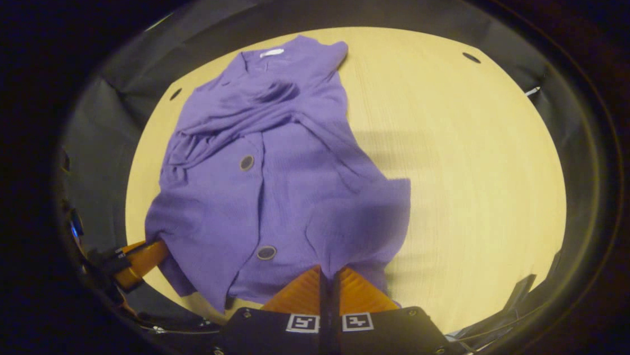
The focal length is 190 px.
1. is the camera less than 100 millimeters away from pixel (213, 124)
no
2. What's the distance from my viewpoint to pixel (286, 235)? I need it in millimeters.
176 millimeters
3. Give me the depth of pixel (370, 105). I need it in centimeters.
21.2 centimeters
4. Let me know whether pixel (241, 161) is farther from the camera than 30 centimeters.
no
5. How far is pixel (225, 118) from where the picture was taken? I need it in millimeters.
211 millimeters
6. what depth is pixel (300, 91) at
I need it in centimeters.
21.8 centimeters
